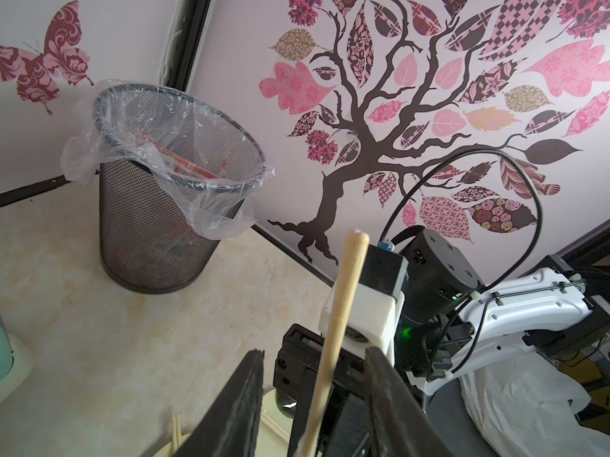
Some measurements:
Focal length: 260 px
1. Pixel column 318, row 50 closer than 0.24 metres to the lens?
no
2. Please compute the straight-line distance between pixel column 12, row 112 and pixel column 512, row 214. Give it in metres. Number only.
1.014
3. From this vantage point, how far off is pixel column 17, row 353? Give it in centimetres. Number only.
30.9
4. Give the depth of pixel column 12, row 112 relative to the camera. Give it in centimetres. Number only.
42.6
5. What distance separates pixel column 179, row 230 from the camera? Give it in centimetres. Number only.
38.1
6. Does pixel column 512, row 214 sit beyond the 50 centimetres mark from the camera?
yes
